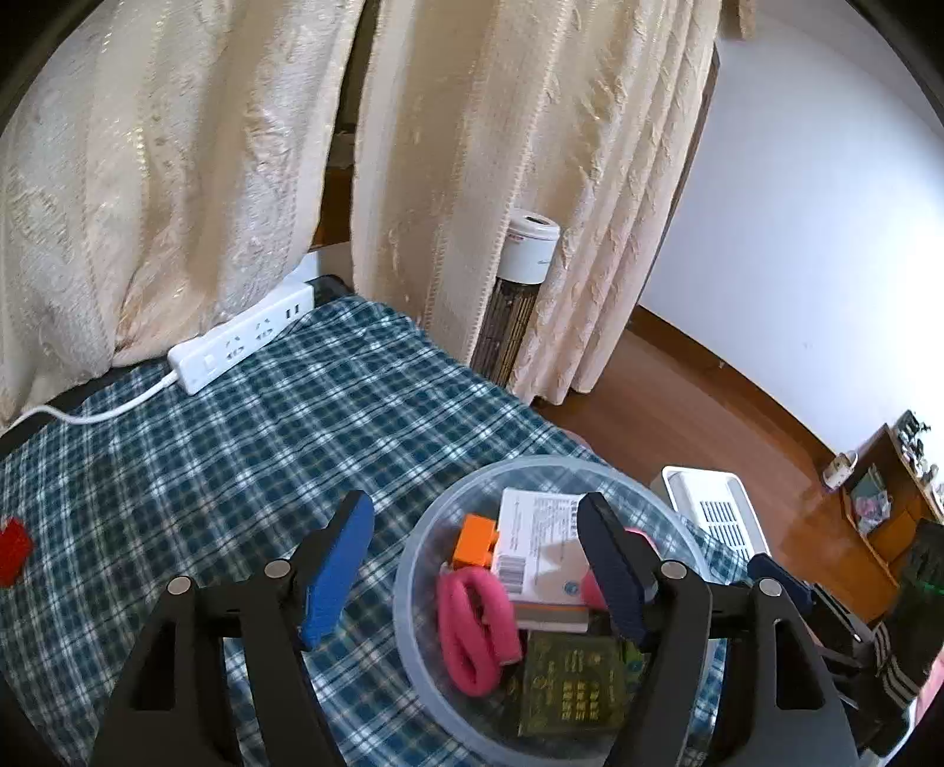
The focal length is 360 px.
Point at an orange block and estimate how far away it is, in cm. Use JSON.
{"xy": [479, 536], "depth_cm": 21.0}
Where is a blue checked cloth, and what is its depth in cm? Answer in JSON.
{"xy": [207, 485], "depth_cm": 21.8}
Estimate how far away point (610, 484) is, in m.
0.267
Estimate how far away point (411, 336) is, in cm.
40.7
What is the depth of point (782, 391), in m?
1.814
